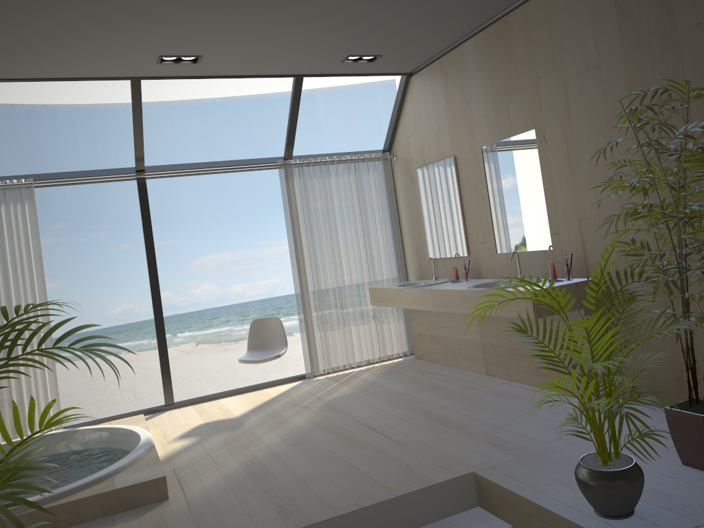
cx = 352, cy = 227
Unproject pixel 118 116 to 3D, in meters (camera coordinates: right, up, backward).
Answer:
(-5.81, 2.76, -15.14)

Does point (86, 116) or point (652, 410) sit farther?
point (86, 116)

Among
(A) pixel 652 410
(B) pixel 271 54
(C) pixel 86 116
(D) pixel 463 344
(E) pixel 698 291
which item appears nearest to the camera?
(E) pixel 698 291

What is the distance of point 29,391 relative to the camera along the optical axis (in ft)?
15.8

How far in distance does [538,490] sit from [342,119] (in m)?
14.3

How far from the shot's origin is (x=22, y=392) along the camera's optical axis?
479 cm

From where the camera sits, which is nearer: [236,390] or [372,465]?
[372,465]

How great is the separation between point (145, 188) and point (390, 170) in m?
2.39

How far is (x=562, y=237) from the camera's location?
419 centimetres

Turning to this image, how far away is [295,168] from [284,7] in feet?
7.06

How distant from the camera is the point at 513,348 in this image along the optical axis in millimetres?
4616

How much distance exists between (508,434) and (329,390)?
6.65 feet

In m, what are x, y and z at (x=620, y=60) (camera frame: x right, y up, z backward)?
(1.58, 0.99, -3.58)

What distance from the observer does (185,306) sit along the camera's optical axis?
50.3 feet

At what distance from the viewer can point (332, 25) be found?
14.1 feet

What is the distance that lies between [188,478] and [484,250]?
9.31ft

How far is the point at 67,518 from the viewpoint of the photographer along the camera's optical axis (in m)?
3.04

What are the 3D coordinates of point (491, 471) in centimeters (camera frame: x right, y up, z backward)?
(69, -121, -301)

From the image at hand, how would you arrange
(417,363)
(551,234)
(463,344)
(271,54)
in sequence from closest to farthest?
(551,234) < (271,54) < (463,344) < (417,363)

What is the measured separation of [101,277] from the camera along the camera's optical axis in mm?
14666

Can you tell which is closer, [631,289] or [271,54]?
[631,289]

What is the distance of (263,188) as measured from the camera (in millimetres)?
16018

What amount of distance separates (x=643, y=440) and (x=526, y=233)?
7.66 ft
